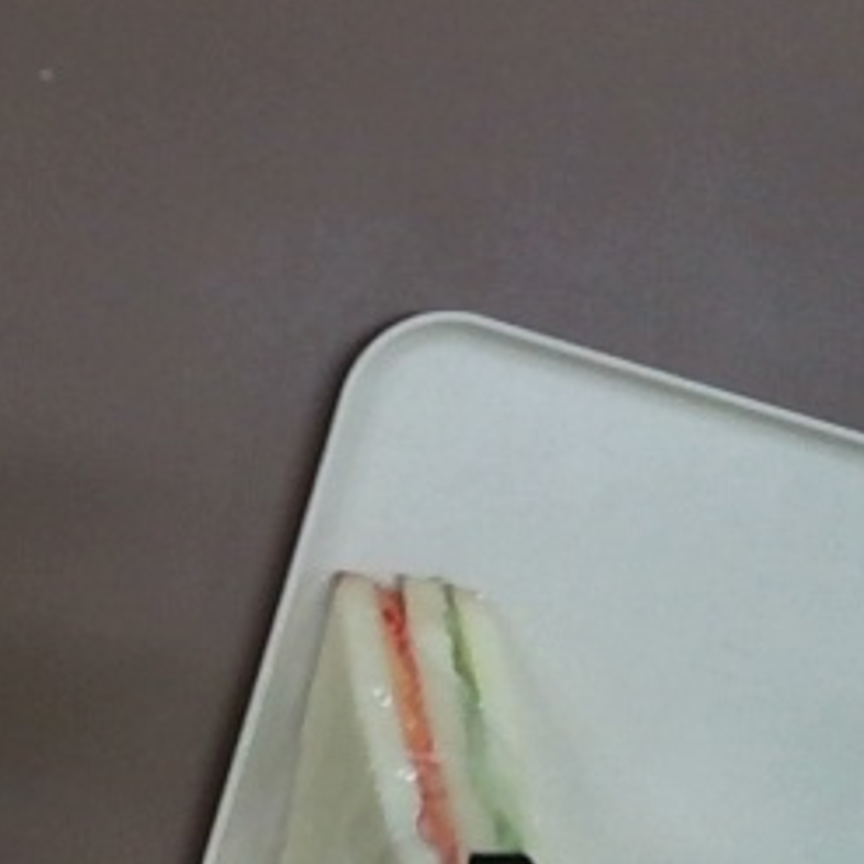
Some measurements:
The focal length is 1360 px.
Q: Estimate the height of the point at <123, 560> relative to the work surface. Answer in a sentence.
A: Its height is 0 mm.
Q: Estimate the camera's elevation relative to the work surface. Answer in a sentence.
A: It's 411 mm up.
